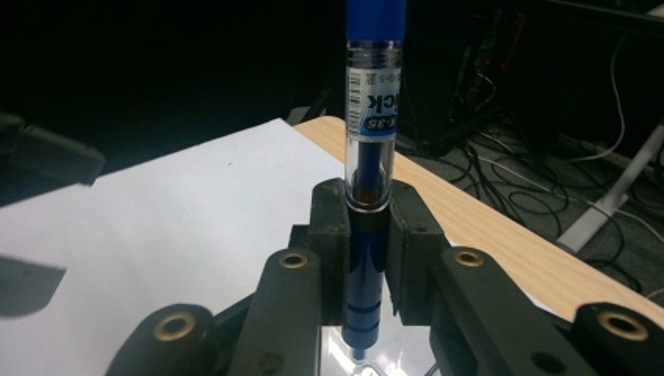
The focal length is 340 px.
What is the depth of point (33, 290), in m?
0.125
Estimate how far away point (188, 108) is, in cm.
53.0
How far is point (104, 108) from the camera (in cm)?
45.0
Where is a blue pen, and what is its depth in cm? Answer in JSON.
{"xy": [376, 16], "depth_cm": 7.1}
